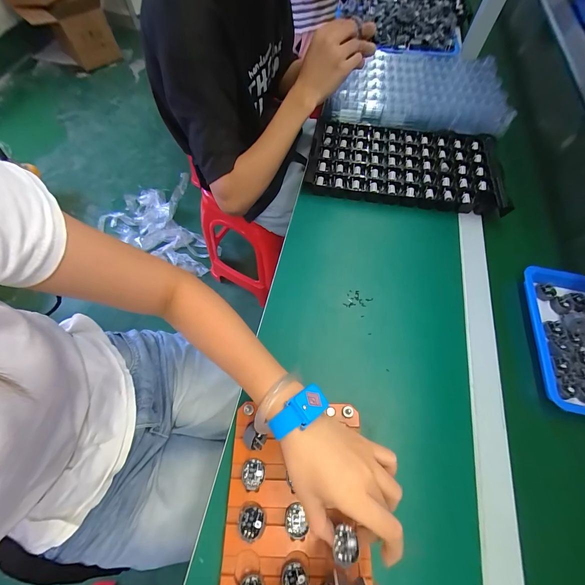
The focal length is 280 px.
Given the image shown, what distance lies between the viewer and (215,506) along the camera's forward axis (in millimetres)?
311

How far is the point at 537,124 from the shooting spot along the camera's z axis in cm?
132.1

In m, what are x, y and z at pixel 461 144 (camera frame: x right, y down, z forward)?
(0.334, -0.292, 0.550)

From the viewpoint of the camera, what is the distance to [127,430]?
1.208 ft

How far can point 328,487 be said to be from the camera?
0.231m

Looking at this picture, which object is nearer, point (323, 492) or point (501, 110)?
point (323, 492)

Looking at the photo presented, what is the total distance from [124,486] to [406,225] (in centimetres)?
58.3

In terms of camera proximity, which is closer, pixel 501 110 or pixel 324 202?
pixel 324 202

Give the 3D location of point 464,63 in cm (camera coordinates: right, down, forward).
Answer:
(38.0, -50.5, 61.5)

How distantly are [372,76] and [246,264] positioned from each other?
872mm

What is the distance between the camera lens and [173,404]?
0.469 metres

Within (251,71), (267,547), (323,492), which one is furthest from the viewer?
(251,71)

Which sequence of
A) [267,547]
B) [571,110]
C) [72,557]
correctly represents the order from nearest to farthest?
[267,547]
[72,557]
[571,110]

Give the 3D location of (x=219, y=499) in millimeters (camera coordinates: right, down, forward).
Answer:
(-82, 232, 313)

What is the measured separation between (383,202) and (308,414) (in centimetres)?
41.2

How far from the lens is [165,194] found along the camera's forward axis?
54.29 inches

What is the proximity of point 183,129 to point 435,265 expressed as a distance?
503 mm

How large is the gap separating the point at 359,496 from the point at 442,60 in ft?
2.916

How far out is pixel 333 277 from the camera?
44.7cm

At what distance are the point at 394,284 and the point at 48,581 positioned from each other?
23.45 inches

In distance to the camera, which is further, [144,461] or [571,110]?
[571,110]

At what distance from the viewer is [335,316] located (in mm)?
426

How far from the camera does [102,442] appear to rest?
351 mm
